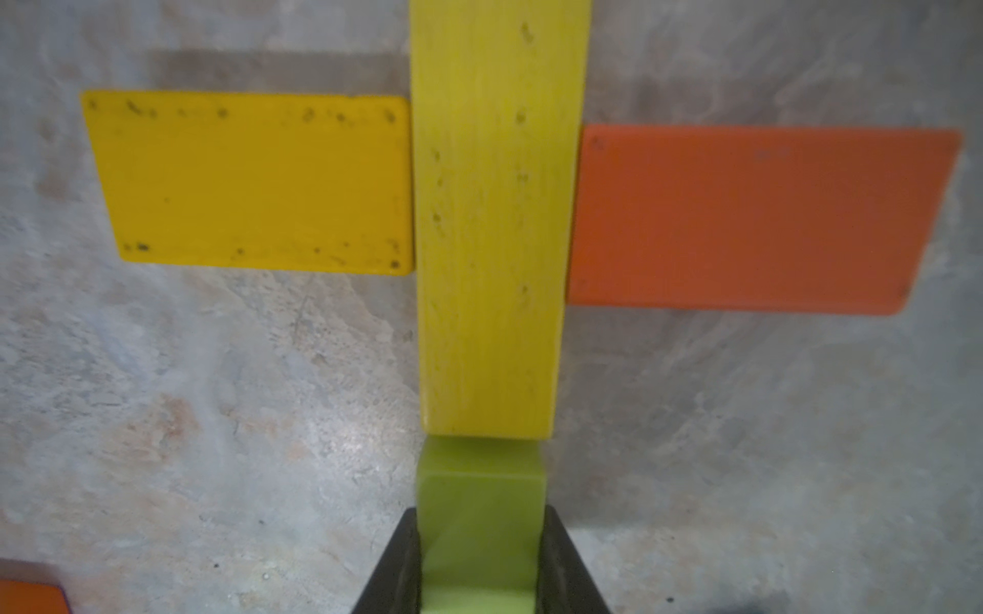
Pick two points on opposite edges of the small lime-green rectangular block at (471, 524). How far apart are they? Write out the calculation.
Actual size ≈ 2.8 cm
Edges: (417, 524), (542, 524)
Apparent size = 542 - 417 = 125 px
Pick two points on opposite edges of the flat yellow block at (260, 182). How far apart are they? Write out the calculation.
Actual size ≈ 6.1 cm
Edges: (99, 179), (411, 186)
Apparent size = √((411 - 99)² + (186 - 179)²) = 312 px
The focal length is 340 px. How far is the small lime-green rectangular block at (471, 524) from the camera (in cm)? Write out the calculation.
Depth = focal length × actual size / apparent size = 340 × 2.8 / 125 = 7.6 cm
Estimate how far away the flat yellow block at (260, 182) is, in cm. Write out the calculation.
Depth = focal length × actual size / apparent size = 340 × 6.1 / 312 = 6.6 cm
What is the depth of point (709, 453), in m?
0.09
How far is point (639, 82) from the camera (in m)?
0.07
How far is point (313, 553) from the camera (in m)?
0.11
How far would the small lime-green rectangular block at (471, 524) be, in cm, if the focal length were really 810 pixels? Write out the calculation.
Depth = focal length × actual size / apparent size = 810 × 2.8 / 125 = 18.1 cm
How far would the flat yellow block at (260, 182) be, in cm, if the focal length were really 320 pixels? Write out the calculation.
Depth = focal length × actual size / apparent size = 320 × 6.1 / 312 = 6.3 cm
